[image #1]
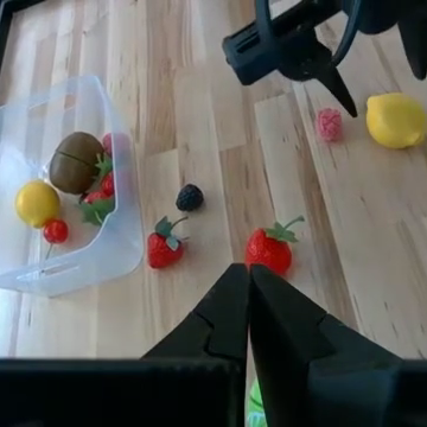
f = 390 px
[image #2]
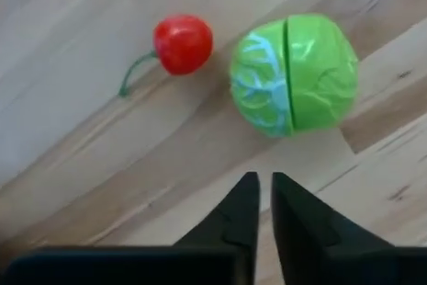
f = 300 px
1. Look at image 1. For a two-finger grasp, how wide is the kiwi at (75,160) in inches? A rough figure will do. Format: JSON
{"result_in": 2}
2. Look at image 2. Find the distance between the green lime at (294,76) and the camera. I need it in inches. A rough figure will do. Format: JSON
{"result_in": 4}
